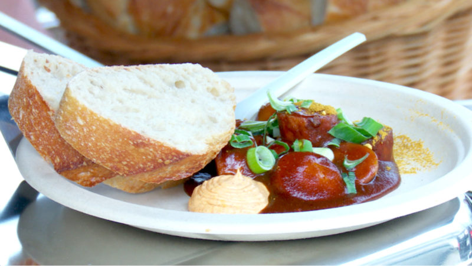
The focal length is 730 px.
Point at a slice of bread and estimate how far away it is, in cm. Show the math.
Location: (147, 118)
Edge pixels: (57, 116), (234, 120)
Size in the image = √((234 − 57)² + (120 − 116)²) = 177 px
True size ≈ 8.8 cm
Distance = focal length × true size ÷ size in the image = 730 × 8.8 ÷ 177 = 36.3 cm
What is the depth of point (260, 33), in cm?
58.5
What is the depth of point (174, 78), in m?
0.40
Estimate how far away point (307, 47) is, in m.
0.58
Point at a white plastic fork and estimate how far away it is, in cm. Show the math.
Location: (297, 75)
Edge pixels: (235, 114), (361, 33)
Size in the image = √((361 − 235)² + (114 − 33)²) = 150 px
True size ≈ 9.4 cm
Distance = focal length × true size ÷ size in the image = 730 × 9.4 ÷ 150 = 45.7 cm
